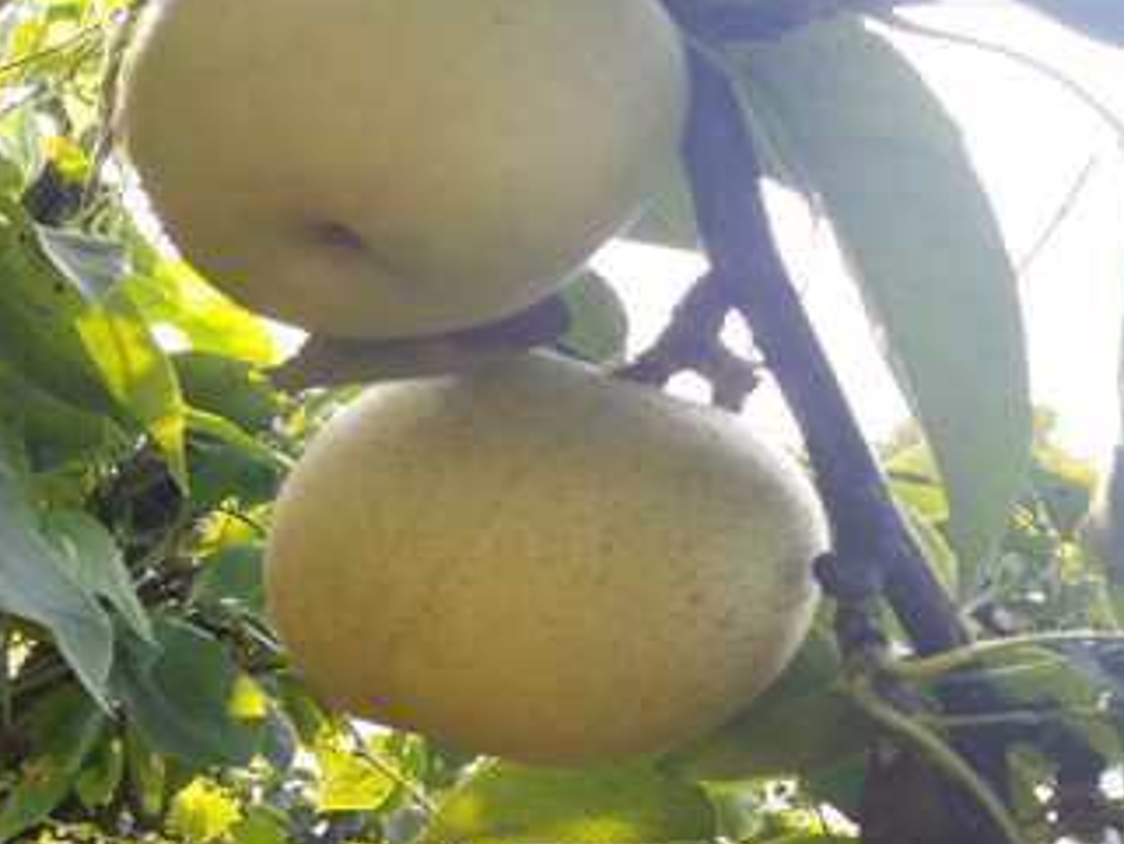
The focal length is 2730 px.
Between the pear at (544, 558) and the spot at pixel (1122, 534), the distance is 92 millimetres.
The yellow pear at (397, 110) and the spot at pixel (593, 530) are 73 millimetres apart.
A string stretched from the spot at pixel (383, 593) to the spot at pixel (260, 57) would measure 86 millimetres.
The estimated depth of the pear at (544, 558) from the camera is 423 millimetres.
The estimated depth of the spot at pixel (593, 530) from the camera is 424 millimetres.
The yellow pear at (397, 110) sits 389 millimetres from the camera.
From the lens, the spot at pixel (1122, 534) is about 430 millimetres away.
